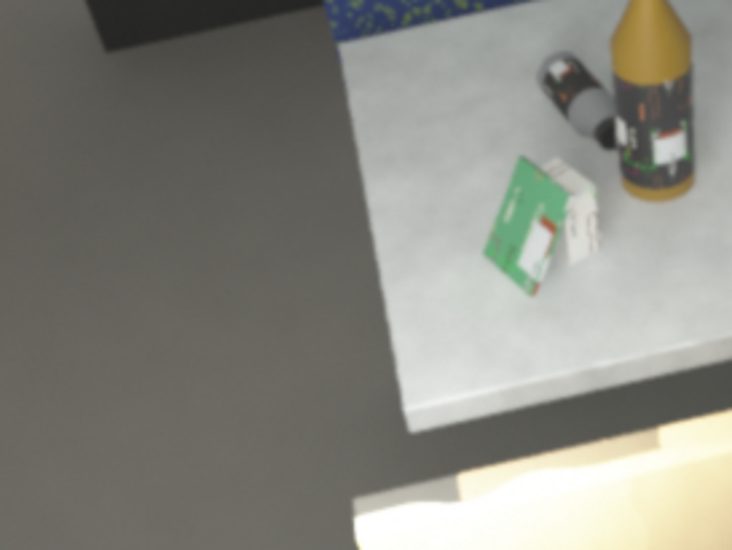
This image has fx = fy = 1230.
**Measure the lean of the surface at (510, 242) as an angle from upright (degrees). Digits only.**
32

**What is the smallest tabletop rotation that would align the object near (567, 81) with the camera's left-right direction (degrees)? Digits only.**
72

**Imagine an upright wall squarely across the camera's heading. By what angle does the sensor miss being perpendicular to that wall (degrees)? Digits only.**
48

